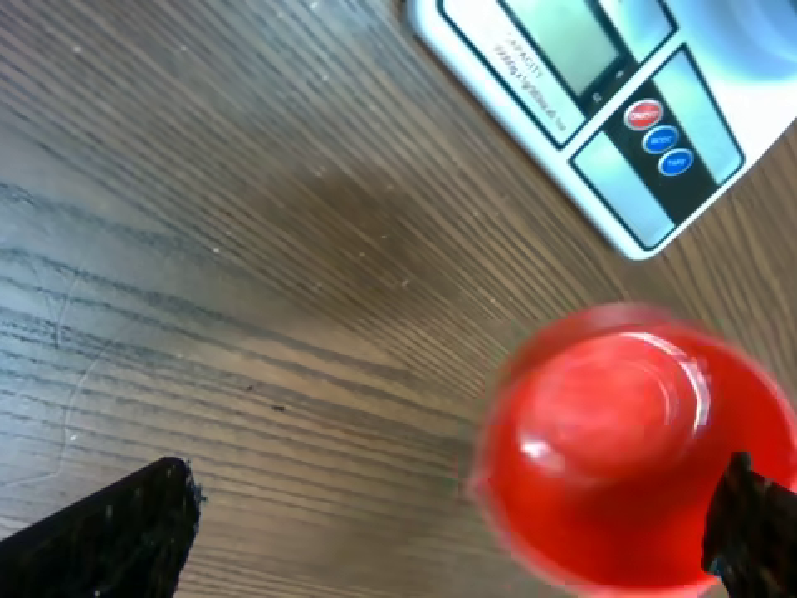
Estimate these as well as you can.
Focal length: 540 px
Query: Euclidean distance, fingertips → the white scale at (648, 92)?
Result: About 15.9 cm.
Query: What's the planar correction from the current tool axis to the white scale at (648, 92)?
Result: 6.8 cm to the right / 5.5 cm up.
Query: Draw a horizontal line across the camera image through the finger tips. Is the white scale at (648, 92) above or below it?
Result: Above.
